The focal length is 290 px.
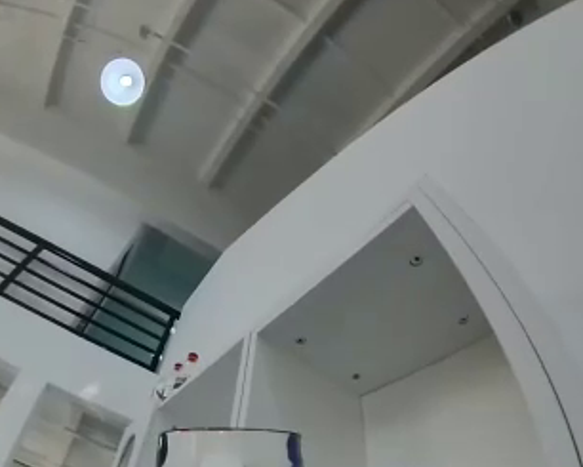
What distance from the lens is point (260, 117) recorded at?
185.61 inches

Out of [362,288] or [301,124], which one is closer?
[362,288]

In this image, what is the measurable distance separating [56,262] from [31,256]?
255 mm

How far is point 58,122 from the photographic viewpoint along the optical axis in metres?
3.894

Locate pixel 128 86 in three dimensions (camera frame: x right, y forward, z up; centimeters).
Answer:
(-175.2, 313.4, 184.6)

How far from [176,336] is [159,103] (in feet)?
12.308

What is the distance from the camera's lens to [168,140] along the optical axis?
461.6cm

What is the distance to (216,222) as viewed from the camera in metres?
4.519

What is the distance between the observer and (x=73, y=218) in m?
2.955

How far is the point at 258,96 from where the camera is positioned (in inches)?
175.37

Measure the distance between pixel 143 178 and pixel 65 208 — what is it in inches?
53.95

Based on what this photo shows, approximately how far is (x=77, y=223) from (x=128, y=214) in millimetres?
776

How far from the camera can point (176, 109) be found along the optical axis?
14.508ft

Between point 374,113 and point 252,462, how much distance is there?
5228mm

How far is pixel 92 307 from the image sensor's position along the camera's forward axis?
87.11 inches

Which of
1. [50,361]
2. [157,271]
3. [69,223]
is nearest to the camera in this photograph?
[50,361]

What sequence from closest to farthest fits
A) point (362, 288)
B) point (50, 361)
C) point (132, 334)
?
1. point (362, 288)
2. point (50, 361)
3. point (132, 334)

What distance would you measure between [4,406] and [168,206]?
331.8cm

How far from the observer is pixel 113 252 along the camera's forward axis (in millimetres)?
3024

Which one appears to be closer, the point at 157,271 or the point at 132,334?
the point at 132,334

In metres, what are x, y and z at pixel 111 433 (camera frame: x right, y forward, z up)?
(-1.649, 1.866, -1.764)

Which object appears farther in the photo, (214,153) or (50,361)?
(214,153)

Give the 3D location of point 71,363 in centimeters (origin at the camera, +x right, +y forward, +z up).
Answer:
(-158.9, 155.1, -83.8)
